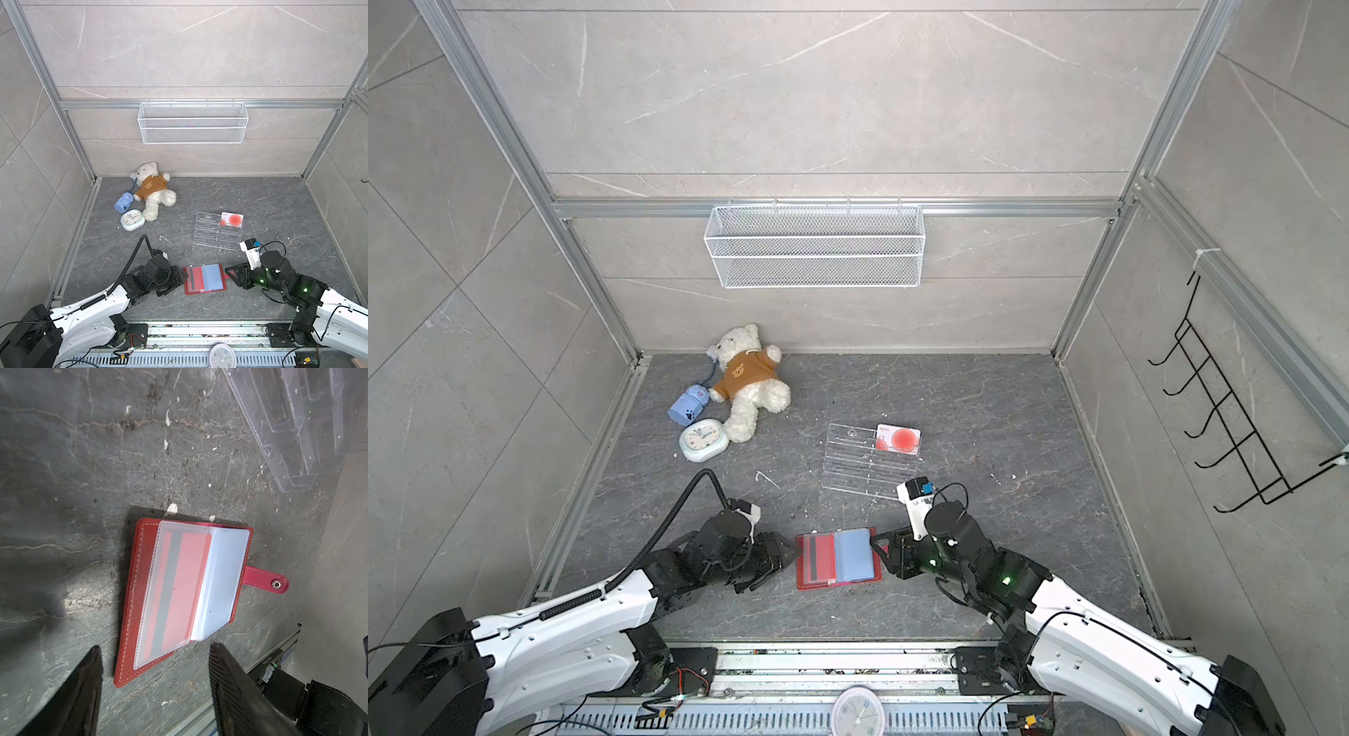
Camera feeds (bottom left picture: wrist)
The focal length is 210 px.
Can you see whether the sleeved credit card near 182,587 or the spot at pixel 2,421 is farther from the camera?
The sleeved credit card near 182,587 is further away.

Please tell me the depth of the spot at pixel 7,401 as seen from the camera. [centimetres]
Somewhere near 6.4 cm.

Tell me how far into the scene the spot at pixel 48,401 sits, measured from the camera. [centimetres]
I'd say 7.3 cm.

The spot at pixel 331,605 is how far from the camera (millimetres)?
Roughly 658 mm.

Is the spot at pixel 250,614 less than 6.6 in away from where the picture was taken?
no

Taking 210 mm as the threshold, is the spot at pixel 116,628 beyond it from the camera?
no

